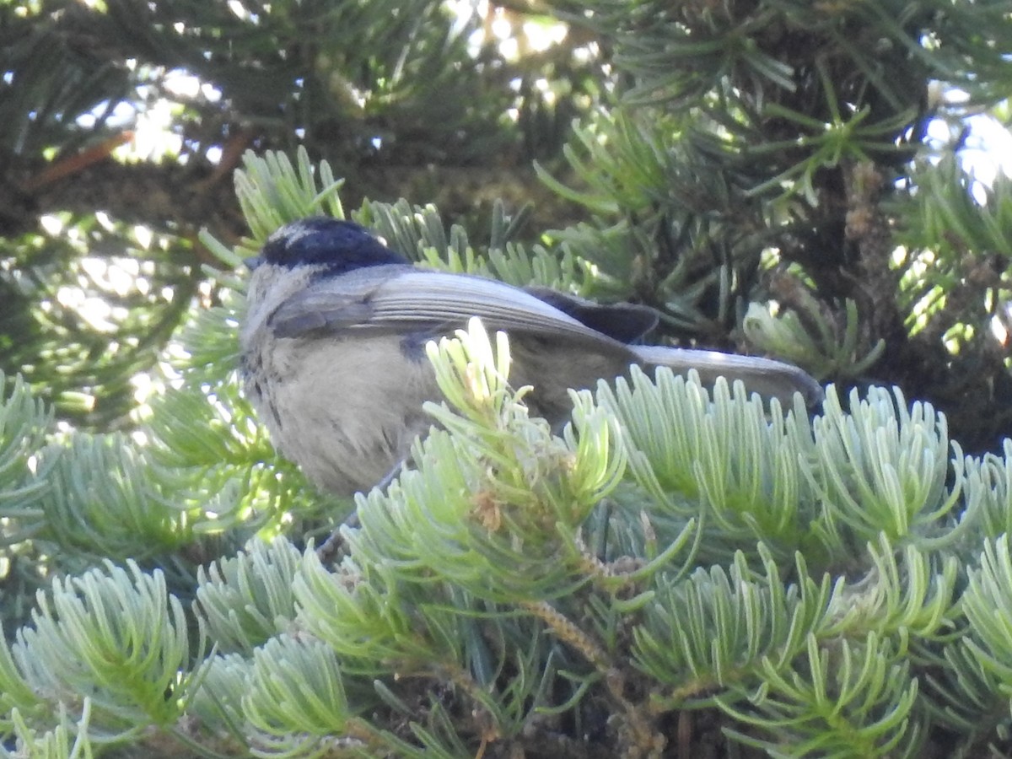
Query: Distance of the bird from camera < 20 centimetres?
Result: No
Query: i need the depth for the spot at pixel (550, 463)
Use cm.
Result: 28.7
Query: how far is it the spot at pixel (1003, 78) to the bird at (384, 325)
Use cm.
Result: 13.7
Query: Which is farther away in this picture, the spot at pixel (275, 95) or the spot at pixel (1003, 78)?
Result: spot at pixel (275, 95)
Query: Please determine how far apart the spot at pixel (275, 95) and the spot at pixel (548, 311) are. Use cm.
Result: 12.3
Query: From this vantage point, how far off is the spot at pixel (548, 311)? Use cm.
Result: 40.7
